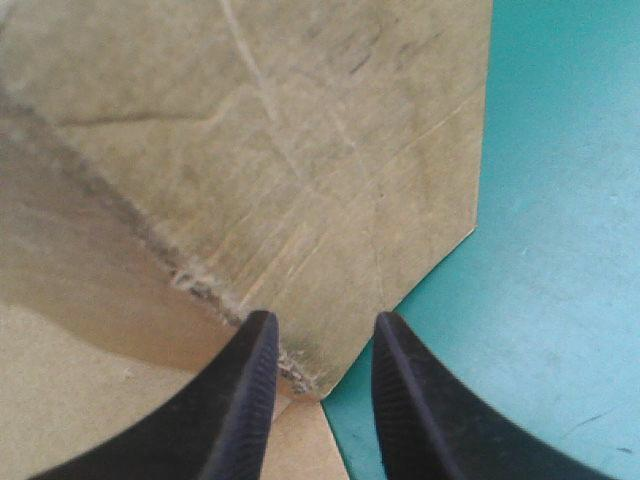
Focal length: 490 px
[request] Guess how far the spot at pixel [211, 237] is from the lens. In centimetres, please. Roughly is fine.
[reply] 11
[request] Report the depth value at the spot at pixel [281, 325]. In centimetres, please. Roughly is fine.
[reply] 15
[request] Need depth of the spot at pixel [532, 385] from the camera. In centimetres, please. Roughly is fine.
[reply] 19
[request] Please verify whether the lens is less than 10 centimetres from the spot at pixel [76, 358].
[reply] nope
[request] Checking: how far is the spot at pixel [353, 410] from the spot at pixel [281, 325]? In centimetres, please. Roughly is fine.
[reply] 8
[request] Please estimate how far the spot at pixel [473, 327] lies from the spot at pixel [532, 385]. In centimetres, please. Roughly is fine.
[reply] 3
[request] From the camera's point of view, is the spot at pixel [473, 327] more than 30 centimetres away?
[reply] nope
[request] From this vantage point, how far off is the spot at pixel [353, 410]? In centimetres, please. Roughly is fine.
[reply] 20
